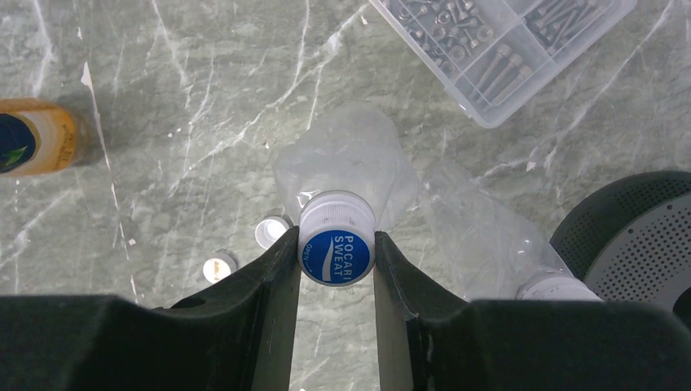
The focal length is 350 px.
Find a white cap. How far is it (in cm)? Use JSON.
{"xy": [336, 216], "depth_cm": 12.8}
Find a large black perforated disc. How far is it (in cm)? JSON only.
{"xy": [615, 205], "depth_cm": 28.6}
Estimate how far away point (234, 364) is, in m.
0.07
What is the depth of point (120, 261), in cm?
37.0
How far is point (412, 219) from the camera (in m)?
0.34
